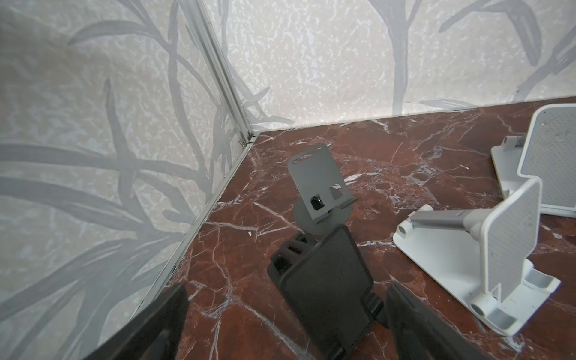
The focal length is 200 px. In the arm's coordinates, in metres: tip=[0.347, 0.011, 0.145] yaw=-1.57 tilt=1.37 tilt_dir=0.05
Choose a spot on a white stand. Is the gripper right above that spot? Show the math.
White stand: at (471, 248)
Spot straight below the gripper: (319, 356)
Offset right in the picture: about 0.163 m
Offset up in the picture: about 0.075 m
Picture right, in the arm's axes = (cos(yaw), sin(yaw)) = (cos(-1.57), sin(-1.57)) = (0.001, -1.000)
Picture up, in the arm's axes = (-sin(yaw), cos(yaw)) = (1.000, 0.001)
Move = offset right * picture right + offset up * picture up = 0.163 * (0.001, -1.000) + 0.075 * (1.000, 0.001) = (0.075, -0.163) m
New position = tip + move = (0.347, 0.011) + (0.075, -0.163) = (0.422, -0.152) m
Distance to move = sqrt(0.075^2 + (-0.163)^2) = 0.179 m
Lined up (within 0.02 m)? 0.179 >= 0.02, so no
